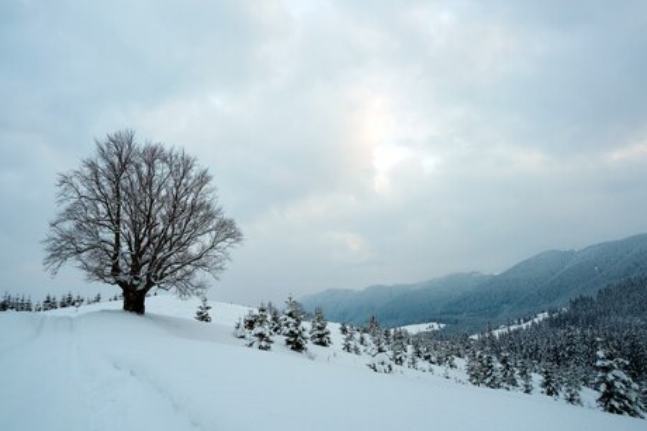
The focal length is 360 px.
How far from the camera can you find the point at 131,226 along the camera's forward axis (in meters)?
18.7

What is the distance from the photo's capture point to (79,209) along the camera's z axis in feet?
57.1

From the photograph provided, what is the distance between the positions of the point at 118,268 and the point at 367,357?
120 feet

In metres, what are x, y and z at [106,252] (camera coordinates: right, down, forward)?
(-11.04, 1.85, 17.89)

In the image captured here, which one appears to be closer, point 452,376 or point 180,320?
point 180,320

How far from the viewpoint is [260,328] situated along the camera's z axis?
85.5 ft

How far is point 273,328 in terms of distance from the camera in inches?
1319

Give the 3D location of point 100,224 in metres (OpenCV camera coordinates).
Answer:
(-11.39, 0.44, 17.87)

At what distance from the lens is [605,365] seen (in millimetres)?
30691

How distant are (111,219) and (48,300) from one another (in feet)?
232

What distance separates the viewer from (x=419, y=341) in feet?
263

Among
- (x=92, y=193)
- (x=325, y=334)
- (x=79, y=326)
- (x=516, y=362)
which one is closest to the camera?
(x=79, y=326)

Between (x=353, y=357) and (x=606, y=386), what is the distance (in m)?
19.5

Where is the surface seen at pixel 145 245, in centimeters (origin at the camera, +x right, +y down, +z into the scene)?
(-942, 155, 1870)

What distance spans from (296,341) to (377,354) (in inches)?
958

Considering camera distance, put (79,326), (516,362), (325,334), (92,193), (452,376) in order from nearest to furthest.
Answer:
(79,326), (92,193), (325,334), (452,376), (516,362)

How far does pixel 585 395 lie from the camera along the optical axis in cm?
7117

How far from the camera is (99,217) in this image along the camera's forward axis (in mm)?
17946

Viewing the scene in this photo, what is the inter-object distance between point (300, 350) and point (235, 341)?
10175 mm

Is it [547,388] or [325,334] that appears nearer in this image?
[325,334]

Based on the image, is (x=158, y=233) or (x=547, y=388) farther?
(x=547, y=388)

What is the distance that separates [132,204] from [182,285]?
495 cm

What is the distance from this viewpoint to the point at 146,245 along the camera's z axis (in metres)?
18.8
